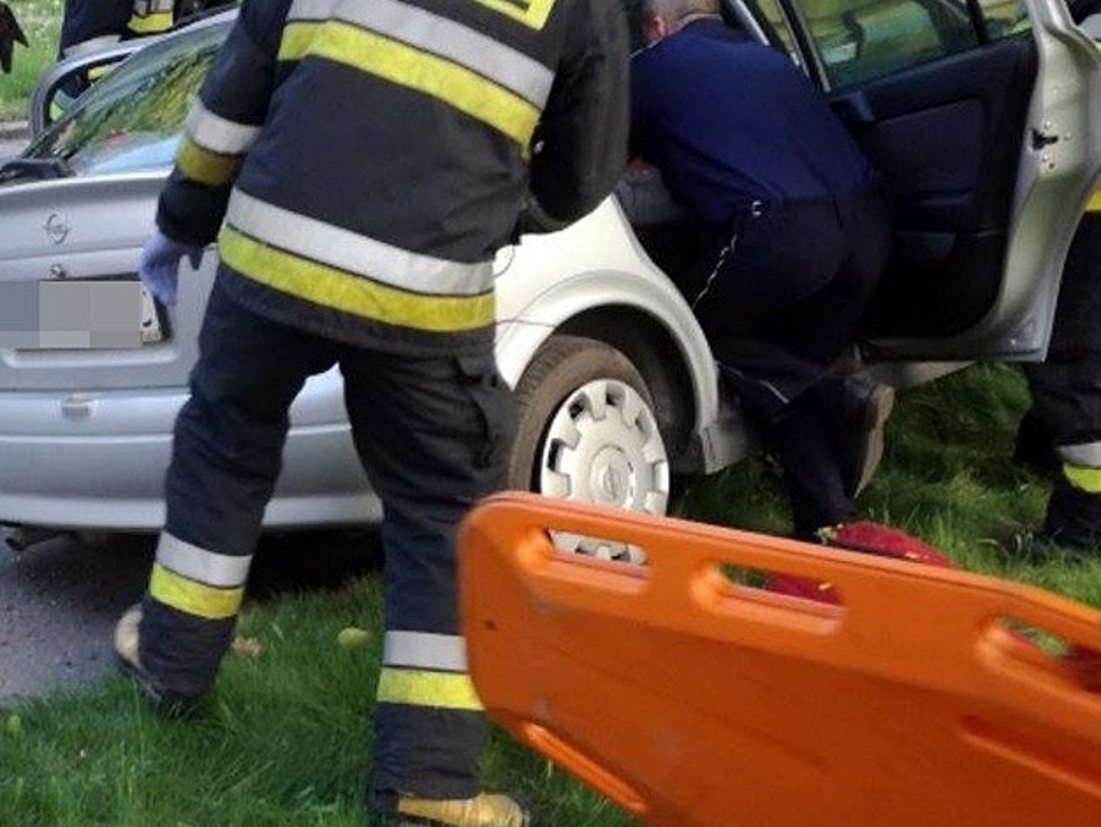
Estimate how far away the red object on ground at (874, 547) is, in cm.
406.6
